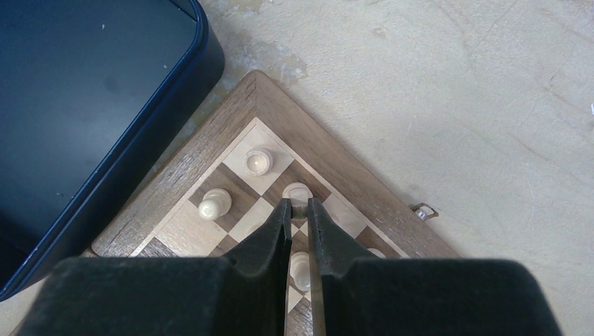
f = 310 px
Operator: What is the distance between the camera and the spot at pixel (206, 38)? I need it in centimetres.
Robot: 14.6 cm.
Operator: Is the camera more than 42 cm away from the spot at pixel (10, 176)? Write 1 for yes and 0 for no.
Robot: 0
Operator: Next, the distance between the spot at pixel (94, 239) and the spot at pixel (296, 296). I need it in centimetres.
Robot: 12.5 cm.
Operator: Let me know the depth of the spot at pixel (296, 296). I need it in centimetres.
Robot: 18.8 cm.
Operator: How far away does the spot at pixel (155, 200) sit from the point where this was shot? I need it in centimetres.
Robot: 17.6 cm.
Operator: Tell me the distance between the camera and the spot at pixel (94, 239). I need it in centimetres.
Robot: 17.7 cm.
